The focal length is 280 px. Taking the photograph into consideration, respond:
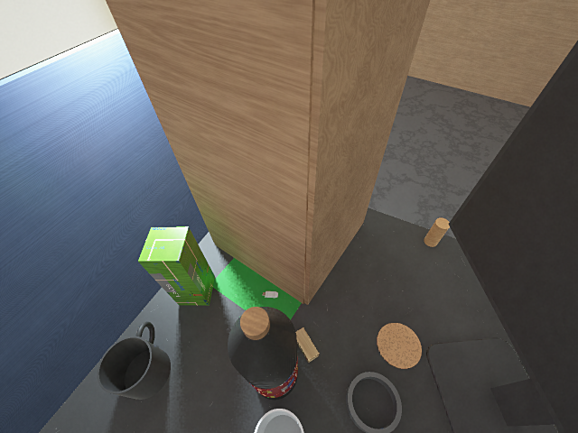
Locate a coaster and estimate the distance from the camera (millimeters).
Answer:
[399,345], 556 millimeters

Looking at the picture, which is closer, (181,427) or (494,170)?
(494,170)

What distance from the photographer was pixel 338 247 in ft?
2.00

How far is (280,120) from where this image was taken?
0.28 metres

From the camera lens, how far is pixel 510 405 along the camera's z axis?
0.46m

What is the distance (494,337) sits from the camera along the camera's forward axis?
56.4 cm

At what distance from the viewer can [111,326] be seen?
856mm

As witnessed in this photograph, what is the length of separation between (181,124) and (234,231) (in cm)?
23.7

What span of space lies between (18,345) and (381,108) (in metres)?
0.89

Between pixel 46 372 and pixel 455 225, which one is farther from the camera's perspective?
pixel 46 372

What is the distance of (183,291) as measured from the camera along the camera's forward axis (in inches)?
22.26

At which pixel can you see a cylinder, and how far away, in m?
(436,232), 0.655 m

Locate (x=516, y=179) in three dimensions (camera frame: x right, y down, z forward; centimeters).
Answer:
(32.6, -5.3, 40.1)

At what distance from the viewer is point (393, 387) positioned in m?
0.50

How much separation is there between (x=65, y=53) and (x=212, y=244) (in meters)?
0.48

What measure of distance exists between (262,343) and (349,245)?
0.45 m

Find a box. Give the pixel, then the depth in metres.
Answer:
[178,265], 0.478 metres

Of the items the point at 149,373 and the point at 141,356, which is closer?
the point at 149,373

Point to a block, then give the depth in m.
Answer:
(306, 345), 0.546 m

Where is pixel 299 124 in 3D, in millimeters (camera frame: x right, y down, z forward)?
(10, -89, 267)

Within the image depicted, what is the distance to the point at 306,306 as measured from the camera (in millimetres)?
615
